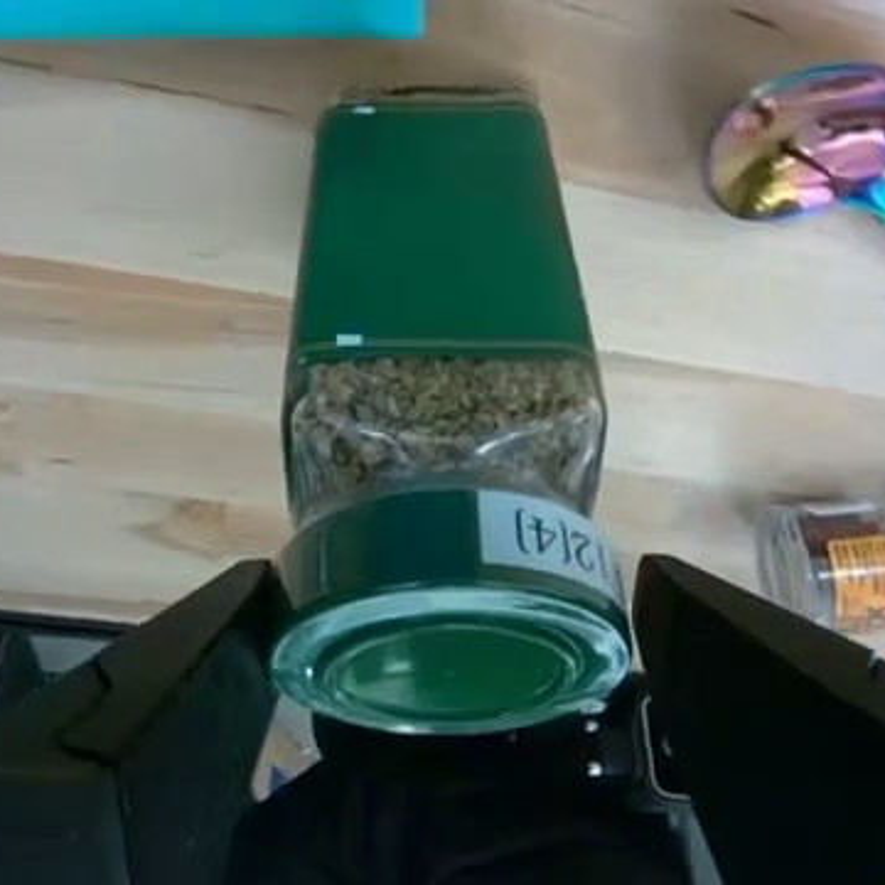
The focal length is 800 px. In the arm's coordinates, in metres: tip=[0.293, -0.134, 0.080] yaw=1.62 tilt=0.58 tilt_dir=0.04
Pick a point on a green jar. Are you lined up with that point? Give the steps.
Green jar: pixel (448, 397)
Spot straight below the gripper: (457, 588)
Gap right in the picture ≈ -0.003 m
Gap up in the picture ≈ 0.026 m
Picture right, in the arm's axes = (cos(yaw), sin(yaw)) = (cos(1.62), sin(1.62)) = (-0.049, 0.999)
Picture up, in the arm's axes = (-sin(yaw), cos(yaw)) = (-0.999, -0.049)
Move = gap right · picture right + gap up · picture up = -0.003 · (-0.049, 0.999) + 0.026 · (-0.999, -0.049) = (-0.026, -0.004) m
New position = tip + move = (0.293, -0.134) + (-0.026, -0.004) = (0.267, -0.138) m
Distance to move = √((-0.026)² + (-0.004)²) = 0.026 m
Lined up (within 0.02 m)? 0.026 ≥ 0.02, so no
